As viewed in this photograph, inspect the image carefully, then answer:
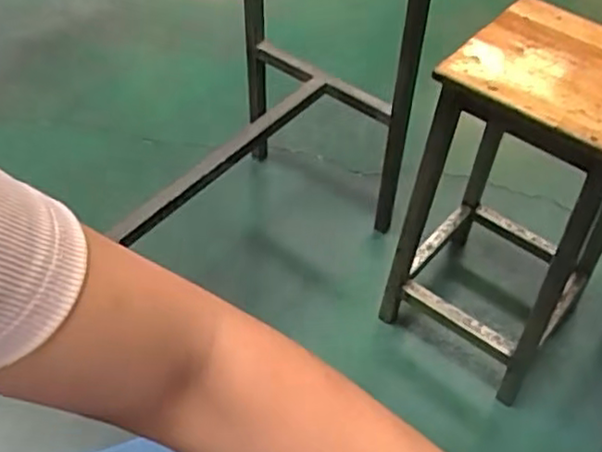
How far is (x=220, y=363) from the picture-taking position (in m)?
0.29

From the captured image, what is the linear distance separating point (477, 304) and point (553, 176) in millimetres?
502

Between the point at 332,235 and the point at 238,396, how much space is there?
1309 mm

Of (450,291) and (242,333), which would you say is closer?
(242,333)

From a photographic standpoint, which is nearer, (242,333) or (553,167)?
(242,333)

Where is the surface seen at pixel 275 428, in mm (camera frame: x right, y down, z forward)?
(-11, 89, 297)

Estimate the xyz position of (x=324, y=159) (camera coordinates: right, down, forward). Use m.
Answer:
(0.063, -0.173, 1.746)

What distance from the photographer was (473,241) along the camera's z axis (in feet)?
5.28

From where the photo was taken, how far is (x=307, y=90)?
1.43 metres

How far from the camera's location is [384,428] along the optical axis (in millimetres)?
304

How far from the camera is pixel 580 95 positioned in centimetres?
94.3

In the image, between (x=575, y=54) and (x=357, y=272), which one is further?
(x=357, y=272)

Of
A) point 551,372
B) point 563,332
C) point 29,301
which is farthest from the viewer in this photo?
point 563,332

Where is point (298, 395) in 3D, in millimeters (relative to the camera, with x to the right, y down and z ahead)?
(-1, 76, 301)

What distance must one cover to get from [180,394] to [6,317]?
0.315 feet

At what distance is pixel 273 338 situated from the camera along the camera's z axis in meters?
0.31

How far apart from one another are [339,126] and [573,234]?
75.9 cm

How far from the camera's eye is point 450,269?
158.1cm

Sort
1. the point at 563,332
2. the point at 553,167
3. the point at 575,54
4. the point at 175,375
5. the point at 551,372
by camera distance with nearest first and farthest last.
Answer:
the point at 175,375 → the point at 575,54 → the point at 551,372 → the point at 563,332 → the point at 553,167

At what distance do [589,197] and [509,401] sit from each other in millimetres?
508

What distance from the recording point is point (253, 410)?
297 mm

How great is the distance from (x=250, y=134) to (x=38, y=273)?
1029 mm

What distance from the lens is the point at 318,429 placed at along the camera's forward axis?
0.979 feet
